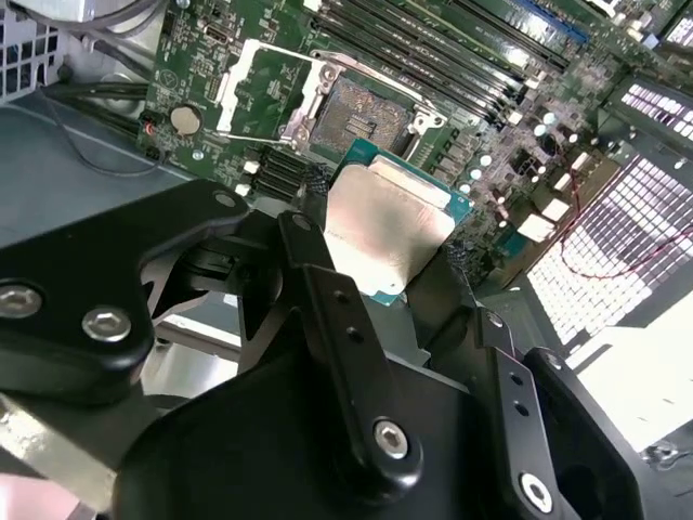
distance camera to point (509, 470):
6.7 cm
sensor-to-point (303, 251) distance:
9.9 cm
distance from point (171, 482) to point (223, 477):
0.6 cm
point (223, 477) or point (317, 127) farther away:
Point (317, 127)
point (365, 384) ↔ point (317, 127) distance:
26.2 cm
depth of point (141, 405):
6.3 cm
